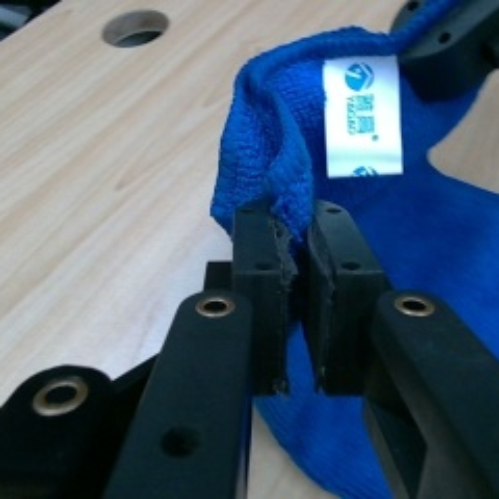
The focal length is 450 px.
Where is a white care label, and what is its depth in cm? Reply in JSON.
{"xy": [360, 77], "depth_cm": 12.6}
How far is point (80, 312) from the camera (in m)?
0.20
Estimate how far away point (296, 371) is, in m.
0.17
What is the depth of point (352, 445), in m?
0.15
